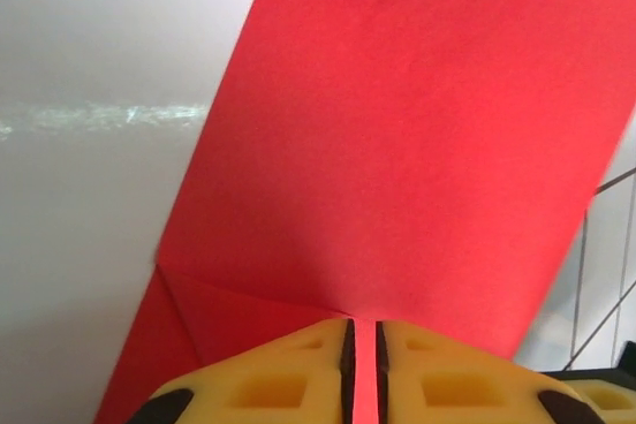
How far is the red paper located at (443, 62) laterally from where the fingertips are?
For the red paper located at (443, 62): 18 mm to the right.
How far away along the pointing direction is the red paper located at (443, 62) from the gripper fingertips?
Roughly 39 mm ahead of the tips.
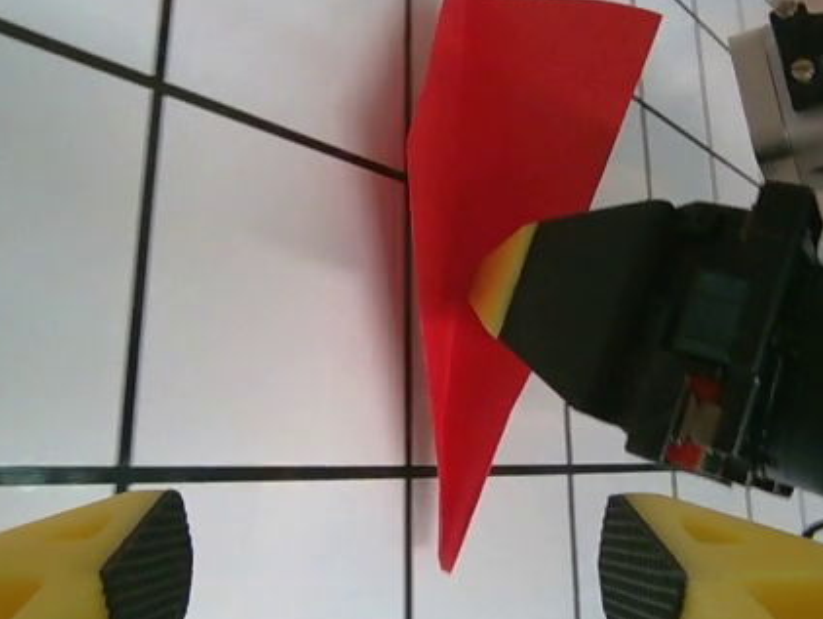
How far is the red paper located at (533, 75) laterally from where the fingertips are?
For the red paper located at (533, 75): 46 mm to the right.
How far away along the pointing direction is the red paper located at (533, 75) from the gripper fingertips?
Roughly 181 mm ahead of the tips.
